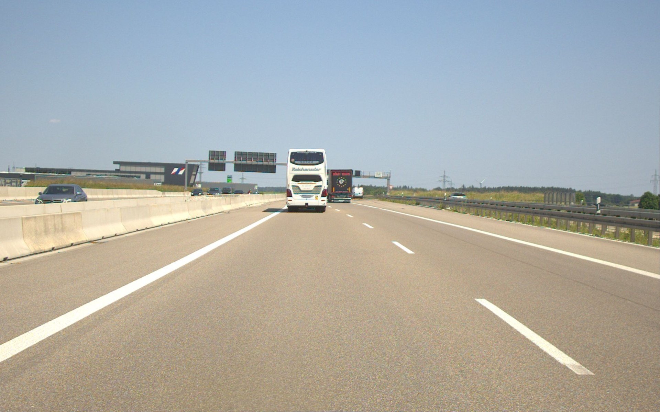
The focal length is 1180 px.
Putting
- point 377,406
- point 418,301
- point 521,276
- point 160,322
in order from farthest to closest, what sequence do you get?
1. point 521,276
2. point 418,301
3. point 160,322
4. point 377,406

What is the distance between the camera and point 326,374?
9536 mm

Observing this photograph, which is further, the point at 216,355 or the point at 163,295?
the point at 163,295

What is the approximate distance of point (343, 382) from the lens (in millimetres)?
9116

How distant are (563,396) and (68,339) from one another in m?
5.11

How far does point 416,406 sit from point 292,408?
859 mm

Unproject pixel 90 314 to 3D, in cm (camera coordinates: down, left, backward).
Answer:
(131, 276, -1371)

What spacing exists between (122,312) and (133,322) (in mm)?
798

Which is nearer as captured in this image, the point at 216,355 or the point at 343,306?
the point at 216,355

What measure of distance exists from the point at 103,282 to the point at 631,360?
9.89 meters

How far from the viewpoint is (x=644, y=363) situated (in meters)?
10.2

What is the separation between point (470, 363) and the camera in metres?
10.2

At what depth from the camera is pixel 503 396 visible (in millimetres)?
8716

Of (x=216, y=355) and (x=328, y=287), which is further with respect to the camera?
(x=328, y=287)

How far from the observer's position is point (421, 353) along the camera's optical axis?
1080 centimetres

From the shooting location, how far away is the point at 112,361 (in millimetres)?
10145

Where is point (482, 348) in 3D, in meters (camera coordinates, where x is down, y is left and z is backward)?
(1.39, -1.46, -11.17)

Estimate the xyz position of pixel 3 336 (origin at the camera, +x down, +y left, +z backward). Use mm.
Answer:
(1324, 3219, -11677)

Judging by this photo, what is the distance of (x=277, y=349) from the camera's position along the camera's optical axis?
1098 centimetres

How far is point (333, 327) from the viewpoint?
12.7 meters

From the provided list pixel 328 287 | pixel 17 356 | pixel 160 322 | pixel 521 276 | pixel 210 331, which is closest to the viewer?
pixel 17 356

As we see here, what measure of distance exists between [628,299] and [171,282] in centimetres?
697

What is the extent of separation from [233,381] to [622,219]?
103 feet
